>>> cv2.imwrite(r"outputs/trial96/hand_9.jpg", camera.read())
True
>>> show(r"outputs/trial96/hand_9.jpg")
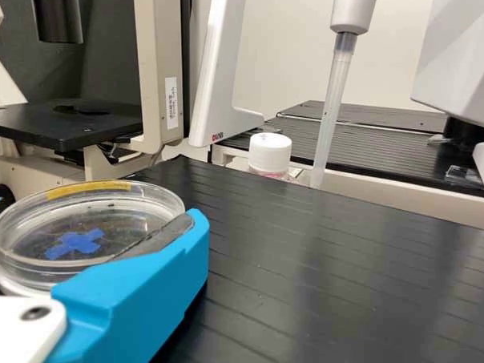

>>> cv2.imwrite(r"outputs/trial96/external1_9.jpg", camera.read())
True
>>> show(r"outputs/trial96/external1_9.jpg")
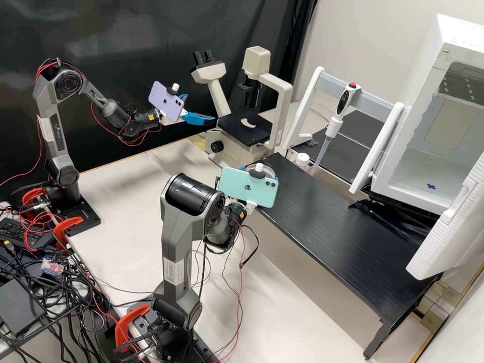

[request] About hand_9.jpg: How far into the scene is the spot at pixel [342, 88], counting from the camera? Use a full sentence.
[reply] The range from the camera to the spot at pixel [342, 88] is 329 millimetres.
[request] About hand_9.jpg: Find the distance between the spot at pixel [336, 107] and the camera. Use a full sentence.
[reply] The camera sees the spot at pixel [336, 107] at a depth of 331 millimetres.
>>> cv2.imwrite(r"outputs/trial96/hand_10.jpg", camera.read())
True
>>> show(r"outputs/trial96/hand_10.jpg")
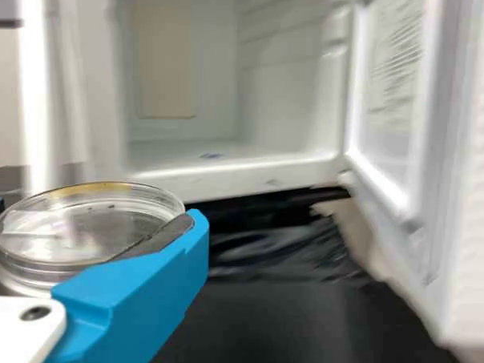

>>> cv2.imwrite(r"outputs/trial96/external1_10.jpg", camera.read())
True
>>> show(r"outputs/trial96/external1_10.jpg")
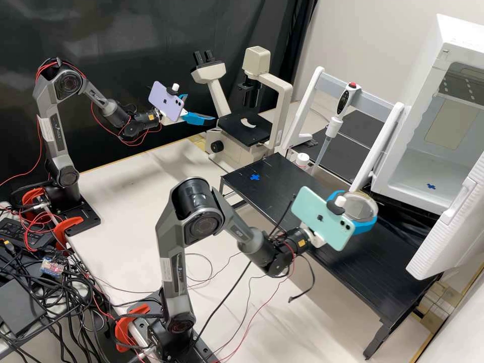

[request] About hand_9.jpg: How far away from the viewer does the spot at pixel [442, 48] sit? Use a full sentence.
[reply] The spot at pixel [442, 48] has a depth from the camera of 470 millimetres.
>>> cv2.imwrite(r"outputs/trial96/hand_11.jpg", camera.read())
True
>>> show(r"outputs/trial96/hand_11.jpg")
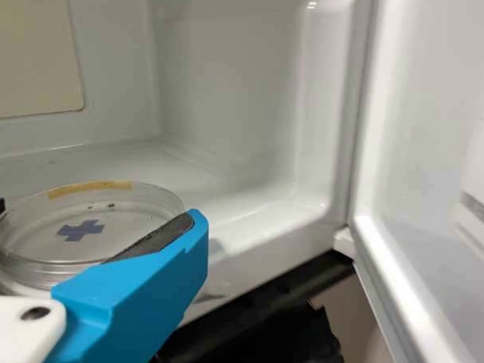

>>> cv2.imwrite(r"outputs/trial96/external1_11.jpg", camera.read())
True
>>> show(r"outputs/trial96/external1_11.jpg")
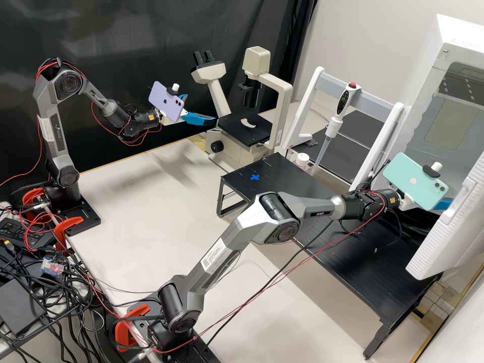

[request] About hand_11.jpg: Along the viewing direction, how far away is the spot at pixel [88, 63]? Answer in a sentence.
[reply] The camera's distance to the spot at pixel [88, 63] comes out to 386 millimetres.
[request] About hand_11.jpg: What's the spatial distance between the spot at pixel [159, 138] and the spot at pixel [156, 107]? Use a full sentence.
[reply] As the crow flies, the spot at pixel [159, 138] to the spot at pixel [156, 107] is 38 millimetres.
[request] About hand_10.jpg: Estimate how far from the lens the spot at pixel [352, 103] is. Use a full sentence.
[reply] The spot at pixel [352, 103] lies at roughly 448 millimetres from the camera.
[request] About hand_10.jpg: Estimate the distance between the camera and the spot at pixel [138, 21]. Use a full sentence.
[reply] The spot at pixel [138, 21] lies at roughly 568 millimetres from the camera.
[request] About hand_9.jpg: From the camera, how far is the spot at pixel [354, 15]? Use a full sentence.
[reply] By my estimate, the spot at pixel [354, 15] is 302 millimetres from the camera.
